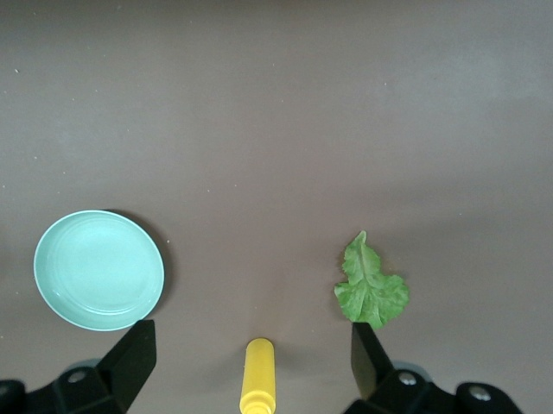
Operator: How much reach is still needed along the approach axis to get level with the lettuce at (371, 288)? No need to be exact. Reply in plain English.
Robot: Measured along the approach axis, the fingertips are short of the lettuce at (371, 288) by 15in.
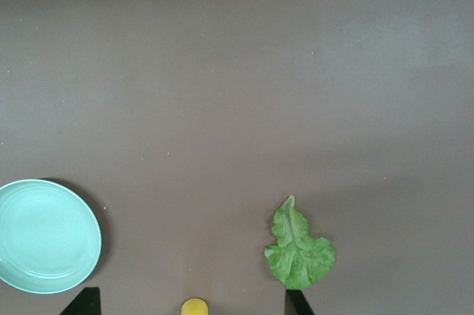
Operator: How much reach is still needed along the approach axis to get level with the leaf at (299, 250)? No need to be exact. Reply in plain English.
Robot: Measured along the approach axis, the fingertips are short of the leaf at (299, 250) by 15in.
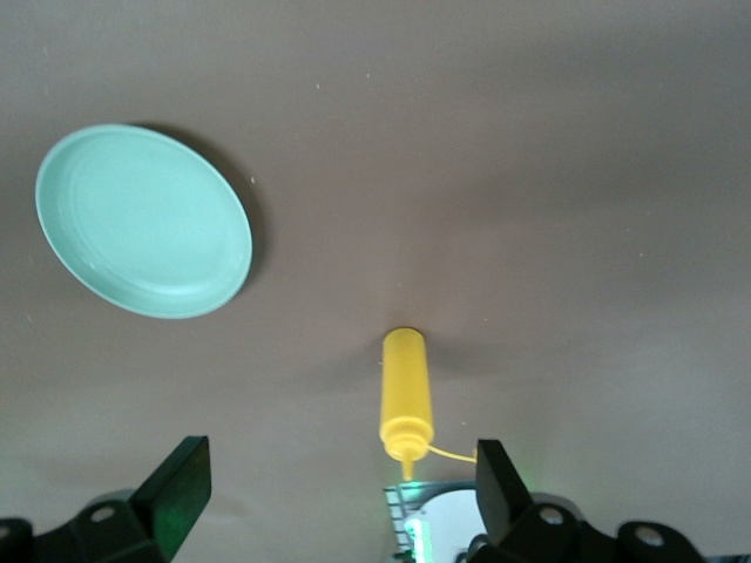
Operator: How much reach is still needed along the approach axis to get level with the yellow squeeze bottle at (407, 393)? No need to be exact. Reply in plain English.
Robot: Measured along the approach axis, the fingertips are short of the yellow squeeze bottle at (407, 393) by 10in.
